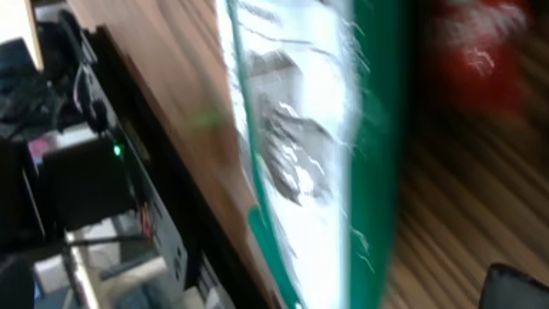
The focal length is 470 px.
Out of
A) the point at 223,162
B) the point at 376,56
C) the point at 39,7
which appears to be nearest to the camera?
the point at 376,56

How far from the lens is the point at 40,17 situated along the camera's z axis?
6.944 feet

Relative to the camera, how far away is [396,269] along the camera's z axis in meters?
0.166

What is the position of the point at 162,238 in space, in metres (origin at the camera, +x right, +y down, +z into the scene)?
(-0.079, 0.058, 0.330)

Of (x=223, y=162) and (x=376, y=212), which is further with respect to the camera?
(x=223, y=162)

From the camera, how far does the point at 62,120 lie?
2.331 m

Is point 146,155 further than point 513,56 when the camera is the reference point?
Yes

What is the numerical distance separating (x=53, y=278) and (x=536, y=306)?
1.875 metres

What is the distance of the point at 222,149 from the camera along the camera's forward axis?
26.6cm

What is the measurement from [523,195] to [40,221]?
0.924ft

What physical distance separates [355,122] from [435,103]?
49 mm

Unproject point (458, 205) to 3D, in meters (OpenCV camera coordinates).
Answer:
(0.051, 0.014, 0.133)

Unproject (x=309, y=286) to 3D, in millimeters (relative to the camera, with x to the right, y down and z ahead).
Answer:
(9, 33, 119)

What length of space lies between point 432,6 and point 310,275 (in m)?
0.069

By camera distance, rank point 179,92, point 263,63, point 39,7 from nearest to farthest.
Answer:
point 263,63, point 179,92, point 39,7

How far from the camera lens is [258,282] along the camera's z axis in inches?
11.09

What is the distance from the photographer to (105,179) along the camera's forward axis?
324 mm

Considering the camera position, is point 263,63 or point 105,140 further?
point 105,140

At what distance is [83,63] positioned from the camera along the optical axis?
1.359 feet

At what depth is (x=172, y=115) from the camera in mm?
323

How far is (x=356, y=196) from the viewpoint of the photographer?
93 millimetres

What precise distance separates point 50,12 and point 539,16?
246.5 centimetres

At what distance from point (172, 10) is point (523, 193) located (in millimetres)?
212
